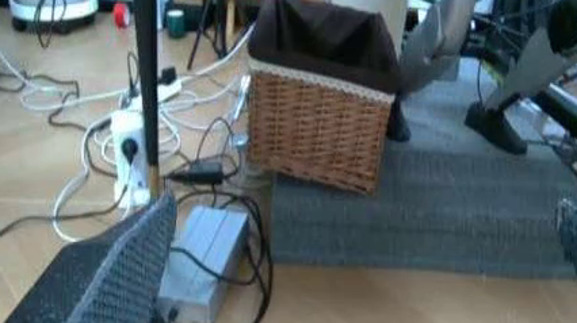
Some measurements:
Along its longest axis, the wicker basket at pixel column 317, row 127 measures 0.291 metres.
